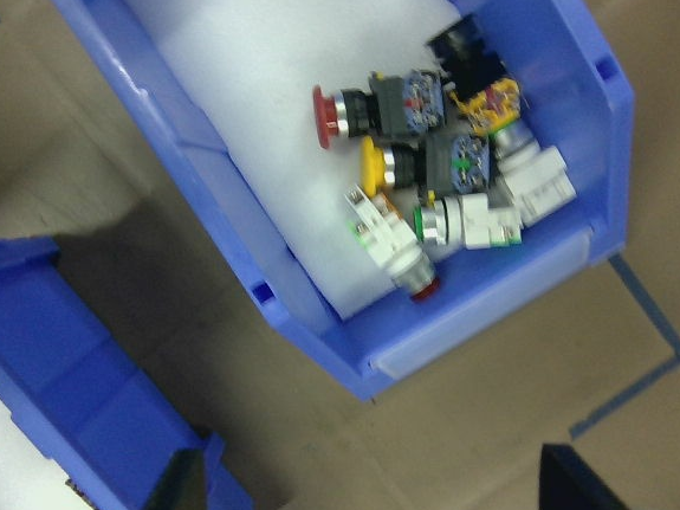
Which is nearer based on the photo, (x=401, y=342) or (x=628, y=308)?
(x=401, y=342)

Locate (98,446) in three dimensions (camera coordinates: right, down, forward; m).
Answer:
(-0.131, 0.104, 0.294)

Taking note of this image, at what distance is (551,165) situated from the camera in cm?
33.1

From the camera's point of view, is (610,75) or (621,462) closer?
(610,75)

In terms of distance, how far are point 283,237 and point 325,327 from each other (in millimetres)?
78

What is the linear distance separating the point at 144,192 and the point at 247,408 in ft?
0.585

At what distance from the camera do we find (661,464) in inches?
16.71

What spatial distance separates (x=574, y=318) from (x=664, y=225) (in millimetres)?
91

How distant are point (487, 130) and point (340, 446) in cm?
25.6

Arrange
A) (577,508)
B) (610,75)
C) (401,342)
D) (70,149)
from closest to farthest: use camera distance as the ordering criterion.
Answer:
(577,508) < (610,75) < (401,342) < (70,149)

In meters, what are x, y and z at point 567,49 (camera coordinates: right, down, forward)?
(0.111, -0.100, 0.269)

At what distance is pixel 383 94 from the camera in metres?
0.329

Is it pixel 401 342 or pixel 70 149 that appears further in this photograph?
pixel 70 149

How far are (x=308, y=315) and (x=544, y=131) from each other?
7.11 inches

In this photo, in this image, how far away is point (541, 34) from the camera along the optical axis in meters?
0.281

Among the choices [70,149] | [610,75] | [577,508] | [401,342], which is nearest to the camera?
[577,508]

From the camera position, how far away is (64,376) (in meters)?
0.314

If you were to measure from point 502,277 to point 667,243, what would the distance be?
0.542 ft

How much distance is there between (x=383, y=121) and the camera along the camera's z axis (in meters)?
0.330

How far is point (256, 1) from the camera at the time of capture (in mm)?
352

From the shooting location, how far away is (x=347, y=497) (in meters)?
0.427

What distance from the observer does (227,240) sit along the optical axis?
26.3 cm

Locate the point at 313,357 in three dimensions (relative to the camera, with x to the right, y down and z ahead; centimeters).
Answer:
(-1.4, 5.6, 29.6)
